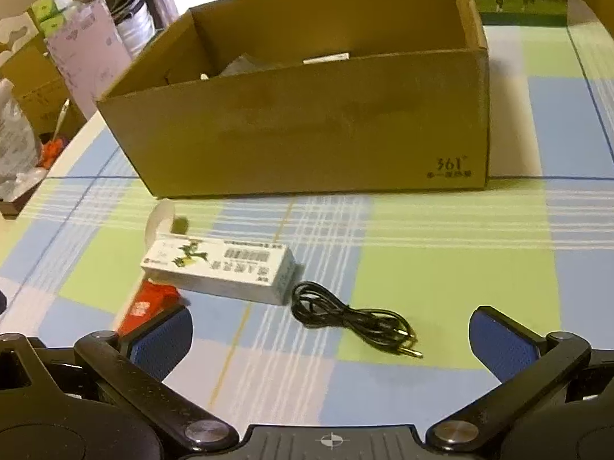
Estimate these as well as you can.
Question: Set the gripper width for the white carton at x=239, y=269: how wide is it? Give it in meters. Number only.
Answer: 0.043

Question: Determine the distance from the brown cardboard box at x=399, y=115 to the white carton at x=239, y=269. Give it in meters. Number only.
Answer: 0.162

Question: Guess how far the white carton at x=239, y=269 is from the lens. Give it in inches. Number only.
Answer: 12.0

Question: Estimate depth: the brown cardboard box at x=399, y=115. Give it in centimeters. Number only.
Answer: 30.1

